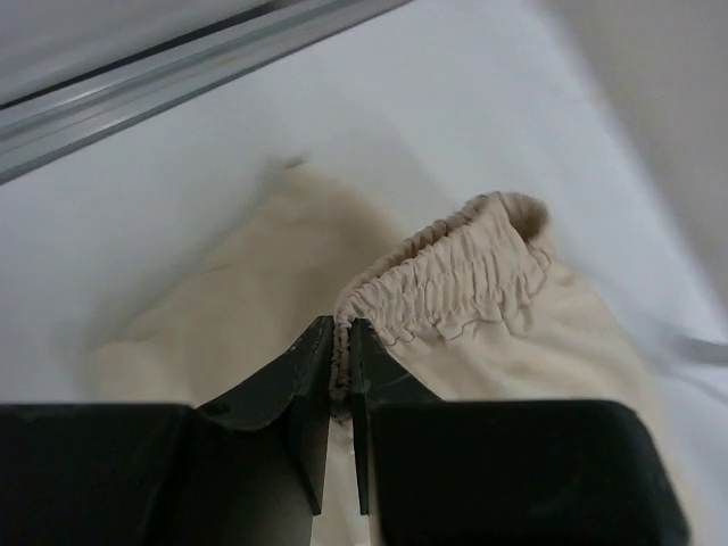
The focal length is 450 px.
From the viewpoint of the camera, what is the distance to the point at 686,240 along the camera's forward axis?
0.504 meters

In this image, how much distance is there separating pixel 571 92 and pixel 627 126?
0.086 m

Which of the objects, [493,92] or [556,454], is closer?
[556,454]

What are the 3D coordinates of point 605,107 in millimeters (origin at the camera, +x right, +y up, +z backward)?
(259, 187, -478)

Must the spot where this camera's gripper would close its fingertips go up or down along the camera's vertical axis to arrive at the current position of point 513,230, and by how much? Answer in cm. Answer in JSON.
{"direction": "up", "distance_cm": 4.2}

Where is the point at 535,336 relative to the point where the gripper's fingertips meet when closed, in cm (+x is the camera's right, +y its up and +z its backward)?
(9.9, -1.5, -9.7)

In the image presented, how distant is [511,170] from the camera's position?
15.96 inches

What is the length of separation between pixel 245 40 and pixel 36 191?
17.3 centimetres

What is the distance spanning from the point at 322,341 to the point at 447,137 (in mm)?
306

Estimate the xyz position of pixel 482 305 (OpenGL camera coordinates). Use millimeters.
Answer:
(58, -13, -221)

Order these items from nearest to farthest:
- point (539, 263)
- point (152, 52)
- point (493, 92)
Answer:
1. point (539, 263)
2. point (152, 52)
3. point (493, 92)

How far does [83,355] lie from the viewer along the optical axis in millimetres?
248

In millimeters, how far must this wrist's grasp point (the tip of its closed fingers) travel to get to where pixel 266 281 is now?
149

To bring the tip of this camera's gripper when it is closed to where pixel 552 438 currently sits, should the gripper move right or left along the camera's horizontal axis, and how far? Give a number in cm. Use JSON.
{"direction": "right", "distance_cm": 2.0}

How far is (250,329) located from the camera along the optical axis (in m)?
0.272

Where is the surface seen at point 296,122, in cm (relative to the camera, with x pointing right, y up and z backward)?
(-5.1, 11.4, -32.3)

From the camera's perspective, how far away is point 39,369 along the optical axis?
0.784 feet

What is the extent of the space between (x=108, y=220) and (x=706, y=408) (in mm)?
592

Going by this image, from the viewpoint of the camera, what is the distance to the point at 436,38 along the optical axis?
391mm

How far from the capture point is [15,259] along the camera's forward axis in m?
0.241

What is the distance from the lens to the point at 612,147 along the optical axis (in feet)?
1.551

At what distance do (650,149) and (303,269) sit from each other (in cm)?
44.1

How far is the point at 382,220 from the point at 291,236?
0.222 ft

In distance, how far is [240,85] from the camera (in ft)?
1.014

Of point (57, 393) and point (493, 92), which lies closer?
point (57, 393)

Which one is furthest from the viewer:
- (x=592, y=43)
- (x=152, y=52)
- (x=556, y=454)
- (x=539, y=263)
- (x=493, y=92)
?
(x=592, y=43)

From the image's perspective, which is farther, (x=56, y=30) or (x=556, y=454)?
(x=56, y=30)
